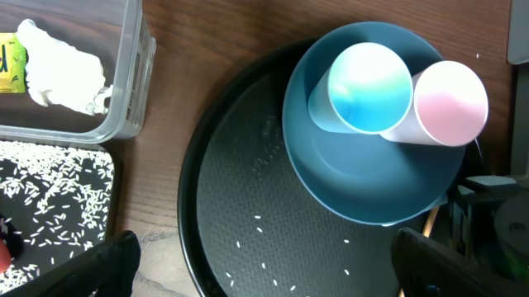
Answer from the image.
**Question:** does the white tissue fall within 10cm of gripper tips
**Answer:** No

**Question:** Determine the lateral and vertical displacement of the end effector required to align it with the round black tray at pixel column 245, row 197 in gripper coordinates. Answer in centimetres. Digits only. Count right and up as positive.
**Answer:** -2.2, -9.8

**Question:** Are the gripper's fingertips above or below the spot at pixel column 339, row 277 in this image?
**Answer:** Above

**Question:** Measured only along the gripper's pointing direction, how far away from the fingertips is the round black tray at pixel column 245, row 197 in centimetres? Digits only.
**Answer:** 16.1

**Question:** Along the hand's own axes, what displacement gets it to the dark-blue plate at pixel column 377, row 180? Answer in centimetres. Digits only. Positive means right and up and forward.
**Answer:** 12.6, -9.3, 18.7

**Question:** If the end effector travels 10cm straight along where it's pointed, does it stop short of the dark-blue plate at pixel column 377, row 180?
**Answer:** Yes

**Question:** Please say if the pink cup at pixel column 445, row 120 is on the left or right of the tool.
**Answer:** right

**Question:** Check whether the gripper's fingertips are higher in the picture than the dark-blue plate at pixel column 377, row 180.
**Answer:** No

